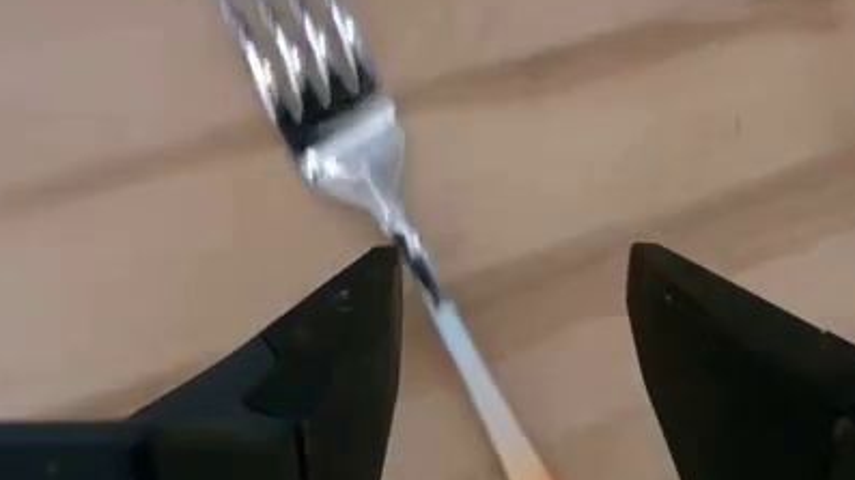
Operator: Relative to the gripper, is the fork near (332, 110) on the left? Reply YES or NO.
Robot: YES.
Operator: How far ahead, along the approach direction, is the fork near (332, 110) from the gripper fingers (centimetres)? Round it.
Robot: 6 centimetres.
